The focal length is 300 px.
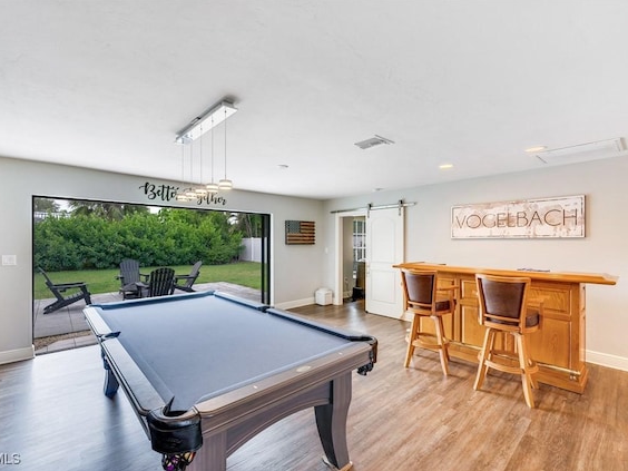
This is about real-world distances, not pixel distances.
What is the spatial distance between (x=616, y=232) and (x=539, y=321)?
166 cm

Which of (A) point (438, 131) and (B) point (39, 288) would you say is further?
(B) point (39, 288)

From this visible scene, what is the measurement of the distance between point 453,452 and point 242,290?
6.46 m

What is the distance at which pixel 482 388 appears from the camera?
2.90 metres

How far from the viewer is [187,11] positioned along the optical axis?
121 centimetres

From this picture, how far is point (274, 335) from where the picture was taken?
6.85ft

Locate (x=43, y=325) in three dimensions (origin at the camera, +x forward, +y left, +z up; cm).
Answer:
(457, 430, -144)

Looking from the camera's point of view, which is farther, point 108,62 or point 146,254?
point 146,254

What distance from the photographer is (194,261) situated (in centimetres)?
753

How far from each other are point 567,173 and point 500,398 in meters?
2.82

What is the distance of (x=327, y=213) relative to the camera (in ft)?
22.1

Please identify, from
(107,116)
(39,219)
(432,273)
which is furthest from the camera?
(39,219)

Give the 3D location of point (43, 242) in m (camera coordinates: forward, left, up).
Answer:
(5.63, 5.30, -0.13)

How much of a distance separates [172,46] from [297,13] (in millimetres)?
644

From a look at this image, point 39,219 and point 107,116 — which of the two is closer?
point 107,116

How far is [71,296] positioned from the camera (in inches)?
202

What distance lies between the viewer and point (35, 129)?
7.90ft

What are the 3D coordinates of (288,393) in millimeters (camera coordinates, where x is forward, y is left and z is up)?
(1374, 118, -724)

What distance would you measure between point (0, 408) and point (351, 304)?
17.7 ft

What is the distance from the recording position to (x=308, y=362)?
1553 mm

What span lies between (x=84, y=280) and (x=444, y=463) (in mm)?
7008

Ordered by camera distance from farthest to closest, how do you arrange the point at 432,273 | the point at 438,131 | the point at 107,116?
the point at 432,273 → the point at 438,131 → the point at 107,116

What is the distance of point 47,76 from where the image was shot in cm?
164
